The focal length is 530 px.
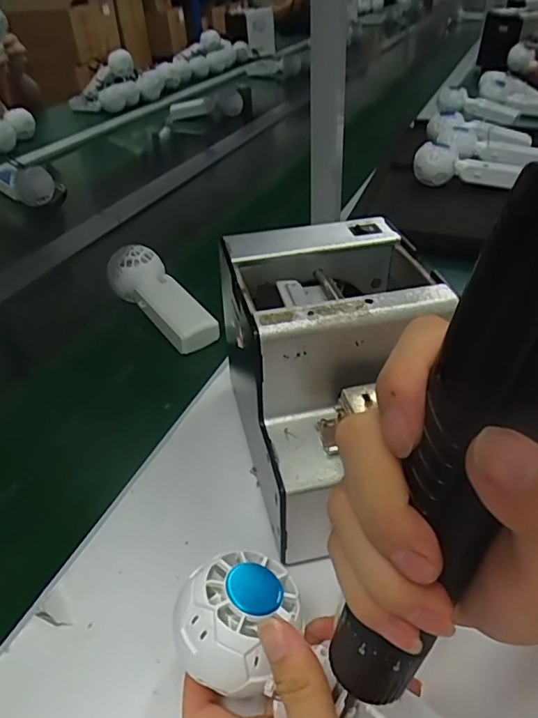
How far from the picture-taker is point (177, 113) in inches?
57.24

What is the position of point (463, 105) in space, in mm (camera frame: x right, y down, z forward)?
(451, -589, 1243)

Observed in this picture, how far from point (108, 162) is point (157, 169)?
15.1 cm

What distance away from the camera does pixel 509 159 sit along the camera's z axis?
0.848 meters

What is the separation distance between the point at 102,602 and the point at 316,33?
1.910ft

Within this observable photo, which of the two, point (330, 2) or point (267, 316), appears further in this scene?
point (330, 2)

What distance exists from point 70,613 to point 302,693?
164mm

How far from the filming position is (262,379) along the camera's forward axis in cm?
31.0

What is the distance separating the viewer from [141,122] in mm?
1530

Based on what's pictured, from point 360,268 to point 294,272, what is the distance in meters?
0.049

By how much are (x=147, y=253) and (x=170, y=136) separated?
107.0 centimetres

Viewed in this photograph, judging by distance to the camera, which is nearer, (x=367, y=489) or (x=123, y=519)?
(x=367, y=489)

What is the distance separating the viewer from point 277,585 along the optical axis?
10.16 inches

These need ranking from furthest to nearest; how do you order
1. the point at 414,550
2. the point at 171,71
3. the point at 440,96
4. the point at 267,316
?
the point at 171,71, the point at 440,96, the point at 267,316, the point at 414,550

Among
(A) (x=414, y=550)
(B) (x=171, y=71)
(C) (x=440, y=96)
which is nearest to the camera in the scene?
(A) (x=414, y=550)

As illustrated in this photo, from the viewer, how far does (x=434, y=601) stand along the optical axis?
166 millimetres

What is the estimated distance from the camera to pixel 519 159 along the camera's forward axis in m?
0.839

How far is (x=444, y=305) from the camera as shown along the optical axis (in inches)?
12.35

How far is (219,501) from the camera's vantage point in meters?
0.381

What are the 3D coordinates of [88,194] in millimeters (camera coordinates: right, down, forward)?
(-600, -547, 1773)

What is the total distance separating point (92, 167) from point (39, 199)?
85.7 centimetres

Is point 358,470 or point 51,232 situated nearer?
point 358,470

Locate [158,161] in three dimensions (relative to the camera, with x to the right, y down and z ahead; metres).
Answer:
(-0.340, -0.608, 1.647)
